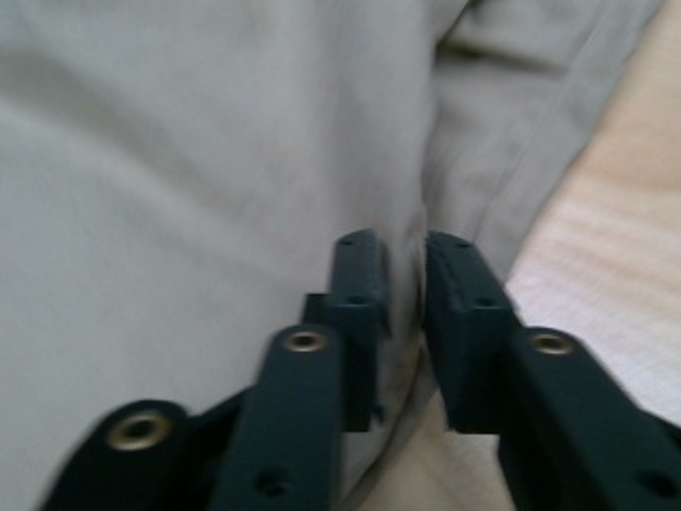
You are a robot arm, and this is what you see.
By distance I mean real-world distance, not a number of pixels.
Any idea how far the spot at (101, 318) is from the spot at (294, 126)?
73 mm
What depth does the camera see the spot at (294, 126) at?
137 mm
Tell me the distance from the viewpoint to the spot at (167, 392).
100 mm
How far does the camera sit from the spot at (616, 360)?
112 mm
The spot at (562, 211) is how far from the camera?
131 mm
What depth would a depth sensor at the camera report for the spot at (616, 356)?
113 mm
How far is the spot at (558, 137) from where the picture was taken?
130 mm
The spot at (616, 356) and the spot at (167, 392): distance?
107 mm
